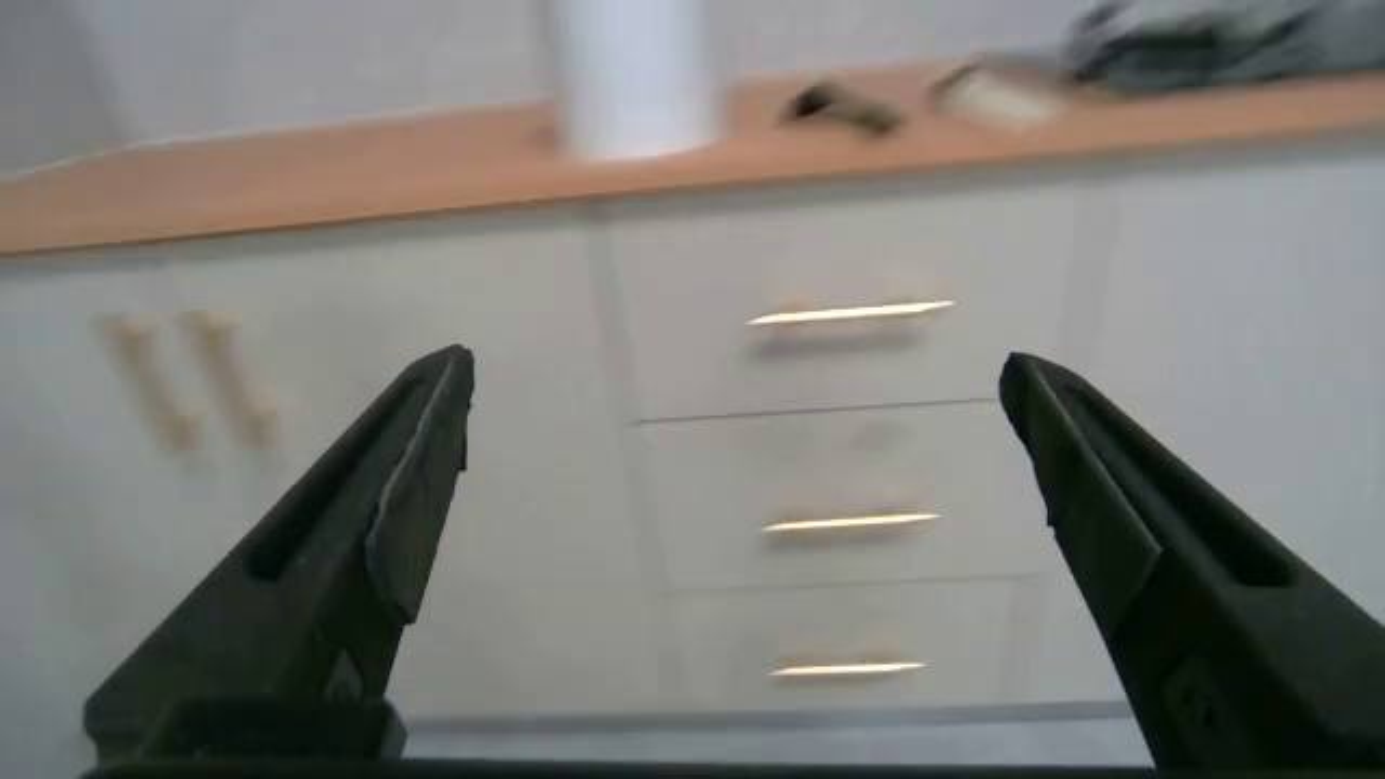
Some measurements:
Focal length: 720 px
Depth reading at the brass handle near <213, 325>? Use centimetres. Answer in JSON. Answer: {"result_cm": 62.5}
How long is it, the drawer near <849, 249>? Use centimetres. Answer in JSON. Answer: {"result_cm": 37.4}
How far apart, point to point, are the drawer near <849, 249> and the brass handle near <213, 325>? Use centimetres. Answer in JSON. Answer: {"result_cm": 55.6}
